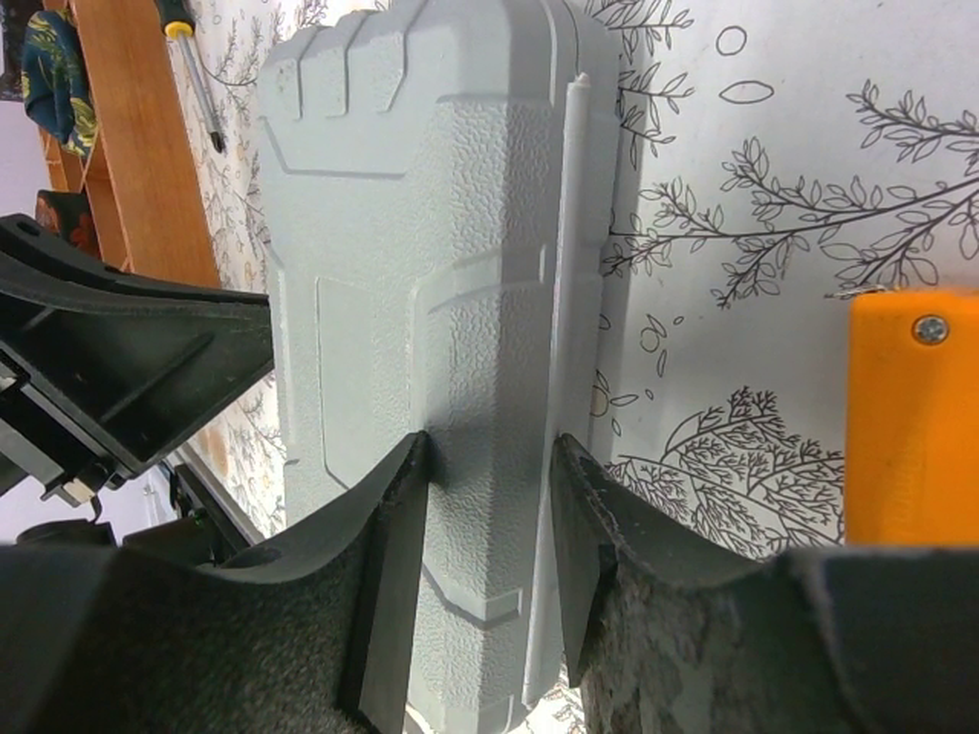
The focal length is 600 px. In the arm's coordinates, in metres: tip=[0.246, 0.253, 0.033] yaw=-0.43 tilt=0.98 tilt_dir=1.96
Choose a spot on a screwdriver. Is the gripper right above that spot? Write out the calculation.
Screwdriver: pixel (181, 34)
Going straight down, the gripper lands at: (492, 448)
Gap right in the picture ≈ -0.298 m
Gap up in the picture ≈ 0.155 m
Picture right, in the arm's axes = (cos(yaw), sin(yaw)) = (cos(-0.43), sin(-0.43)) = (0.909, -0.417)
Picture up, in the arm's axes = (-sin(yaw), cos(yaw)) = (0.417, 0.909)
Move = gap right × picture right + gap up × picture up = -0.298 × (0.909, -0.417) + 0.155 × (0.417, 0.909) = (-0.206, 0.265) m
Goal = tip + move = (0.246, 0.253) + (-0.206, 0.265) = (0.040, 0.518) m
Length of the move = √((-0.206)² + 0.265²) = 0.336 m
Lined up (within 0.02 m)? 0.336 ≥ 0.02, so no
